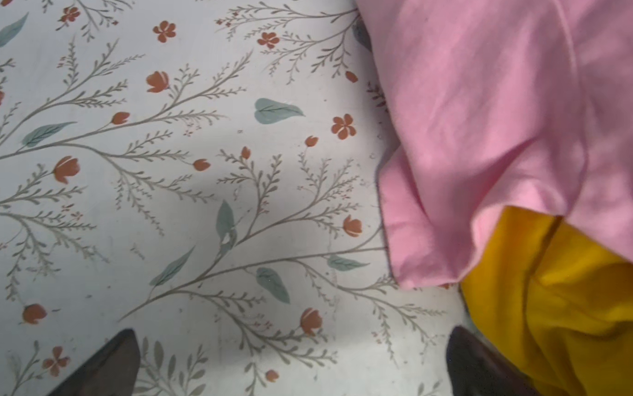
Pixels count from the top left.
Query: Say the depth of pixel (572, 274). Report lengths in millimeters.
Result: Approximately 136 millimeters
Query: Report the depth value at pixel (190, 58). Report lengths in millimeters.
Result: Approximately 200 millimeters
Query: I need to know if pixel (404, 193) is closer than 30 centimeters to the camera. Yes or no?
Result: Yes
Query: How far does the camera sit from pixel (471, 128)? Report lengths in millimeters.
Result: Approximately 147 millimeters
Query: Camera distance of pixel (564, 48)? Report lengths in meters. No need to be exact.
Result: Approximately 0.12 meters
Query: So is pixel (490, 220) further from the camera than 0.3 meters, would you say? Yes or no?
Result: No
